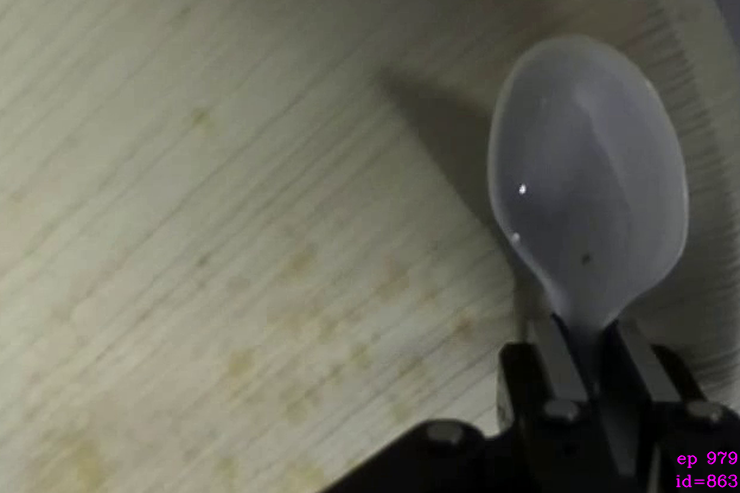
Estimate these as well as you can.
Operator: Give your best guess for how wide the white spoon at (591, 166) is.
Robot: ~40 mm
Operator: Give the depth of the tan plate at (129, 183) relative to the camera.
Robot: ~176 mm
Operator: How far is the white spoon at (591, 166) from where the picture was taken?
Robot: ~164 mm
